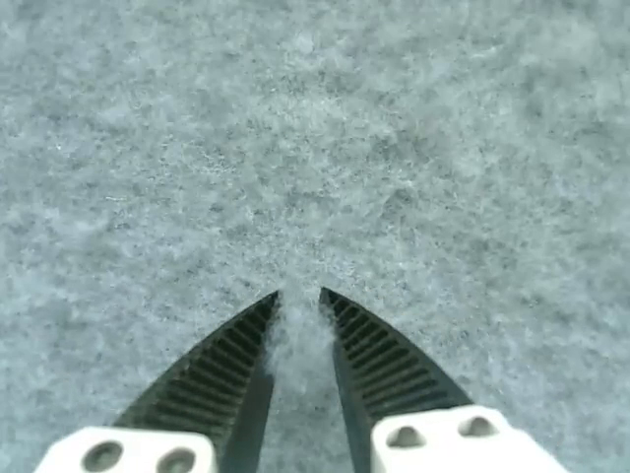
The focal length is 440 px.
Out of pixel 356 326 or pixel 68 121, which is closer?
pixel 356 326

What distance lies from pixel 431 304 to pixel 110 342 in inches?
3.92

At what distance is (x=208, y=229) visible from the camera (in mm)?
140

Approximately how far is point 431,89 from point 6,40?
142 mm

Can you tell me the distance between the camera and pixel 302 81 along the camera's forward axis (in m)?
0.143

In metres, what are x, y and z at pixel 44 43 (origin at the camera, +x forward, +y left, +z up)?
(0.147, 0.090, 0.064)

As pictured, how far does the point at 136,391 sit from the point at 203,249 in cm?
4.8

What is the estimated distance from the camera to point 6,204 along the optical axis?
14.3 centimetres

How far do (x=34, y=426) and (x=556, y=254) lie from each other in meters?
0.168

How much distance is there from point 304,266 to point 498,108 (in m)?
0.078

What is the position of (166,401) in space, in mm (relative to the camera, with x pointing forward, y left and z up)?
(88, 29, -33)

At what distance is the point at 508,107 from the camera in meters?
0.140

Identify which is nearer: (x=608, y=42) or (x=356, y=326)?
(x=356, y=326)

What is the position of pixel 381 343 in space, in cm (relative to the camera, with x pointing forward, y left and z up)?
(10.8, -1.6, -2.6)

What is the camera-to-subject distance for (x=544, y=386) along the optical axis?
0.437ft

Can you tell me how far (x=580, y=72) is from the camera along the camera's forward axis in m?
0.140

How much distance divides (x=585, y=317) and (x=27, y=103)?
0.619 feet

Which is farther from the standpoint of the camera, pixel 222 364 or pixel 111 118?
pixel 111 118

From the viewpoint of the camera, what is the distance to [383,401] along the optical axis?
0.089 metres

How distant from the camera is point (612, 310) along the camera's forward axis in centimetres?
13.4

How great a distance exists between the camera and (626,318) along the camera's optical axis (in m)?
0.134
